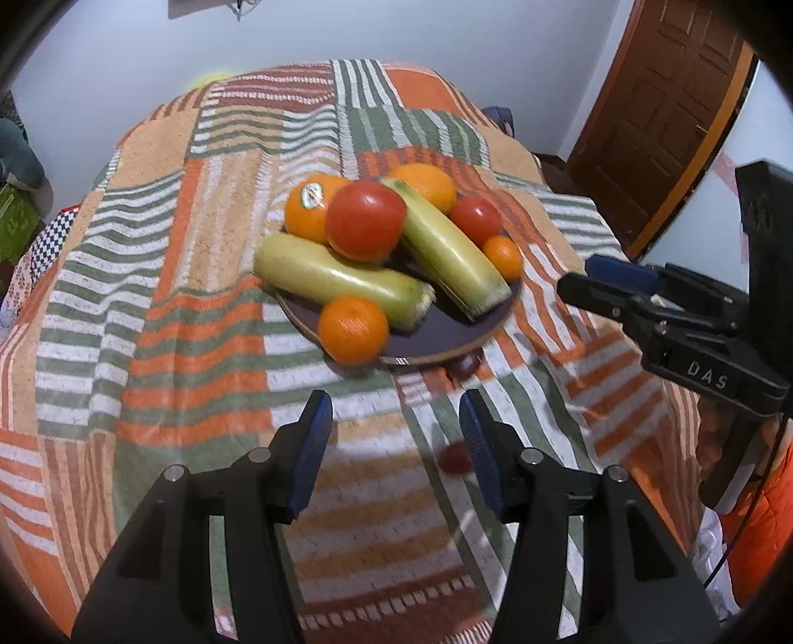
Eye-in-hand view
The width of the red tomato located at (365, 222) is 44 mm.
